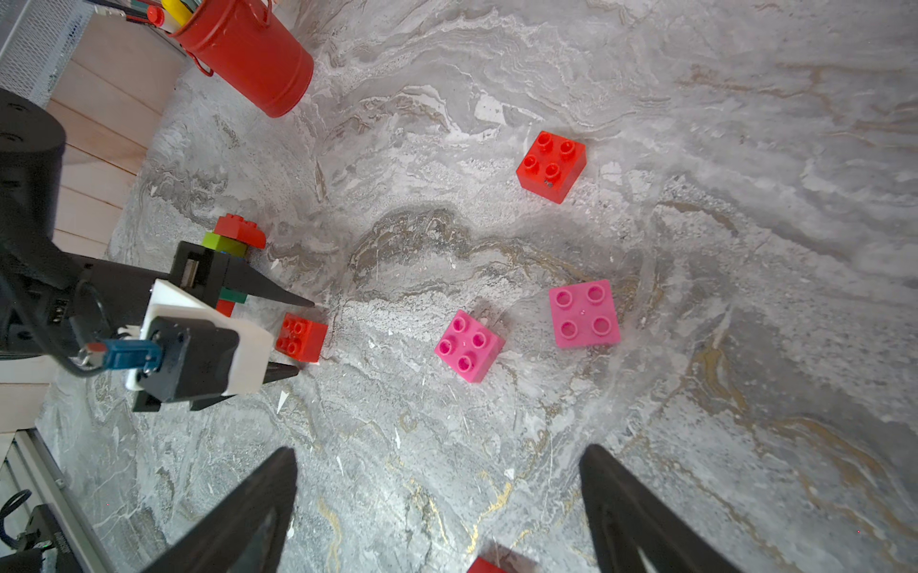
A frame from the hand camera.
Is the breadth of the pink brick at pixel (469, 344) smaller than 0.02m?
1) No
2) Yes
=> 1)
i need the depth for the pink brick at pixel (469, 344)
1) 0.05m
2) 0.20m
3) 0.10m
=> 2)
